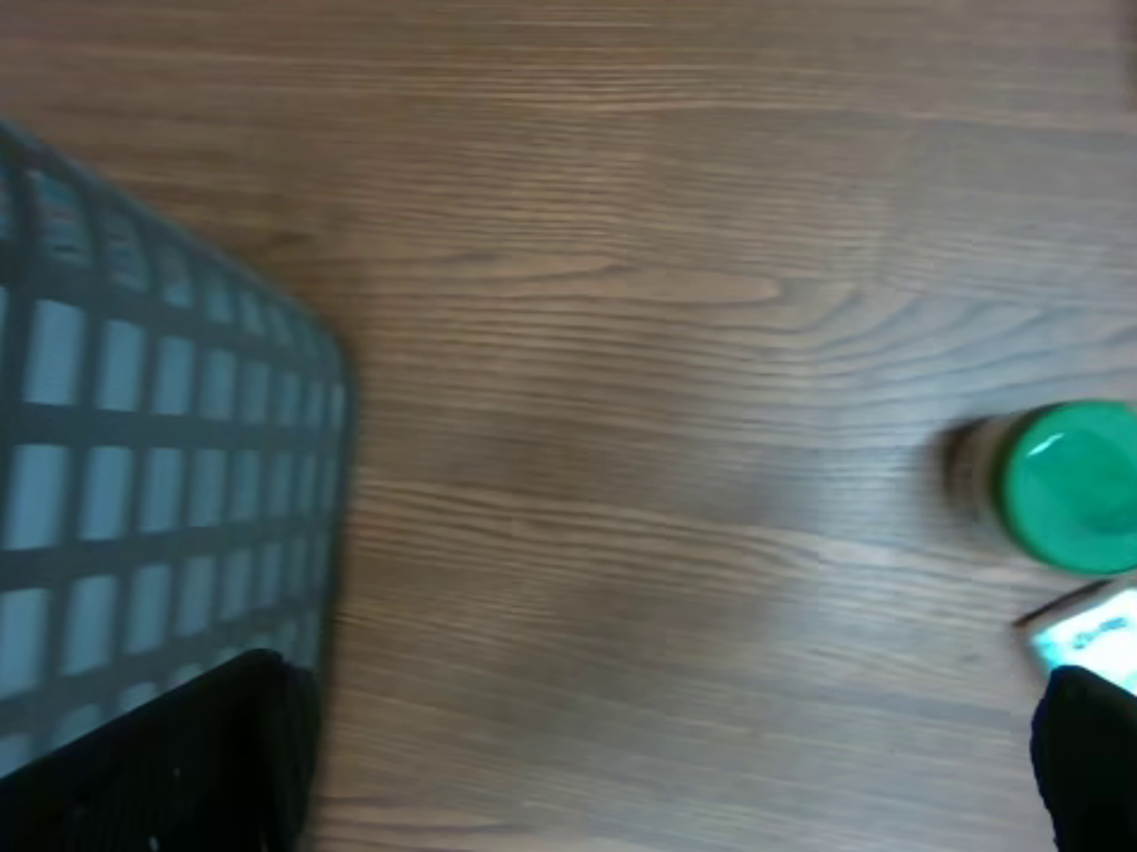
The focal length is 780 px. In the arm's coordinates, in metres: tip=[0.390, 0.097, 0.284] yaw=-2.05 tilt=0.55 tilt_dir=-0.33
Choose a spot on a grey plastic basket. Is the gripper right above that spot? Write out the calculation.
Grey plastic basket: pixel (125, 386)
Going straight down, the gripper lands at: (720, 542)
Offset right in the image ≈ -0.164 m
Offset up in the image ≈ 0.053 m
Image right, in the arm's axes = (cos(yaw), sin(yaw)) = (cos(-2.05), sin(-2.05)) = (-0.461, -0.887)
Image up, in the arm's axes = (-sin(yaw), cos(yaw)) = (0.887, -0.461)
Move = offset right · image right + offset up · image up = -0.164 · (-0.461, -0.887) + 0.053 · (0.887, -0.461) = (0.123, 0.121) m
Target = tip + move = (0.390, 0.097) + (0.123, 0.121) = (0.513, 0.218) m
Distance to move = √(0.123² + 0.121²) = 0.173 m
Lined up (within 0.02 m)? 0.173 ≥ 0.02, so no
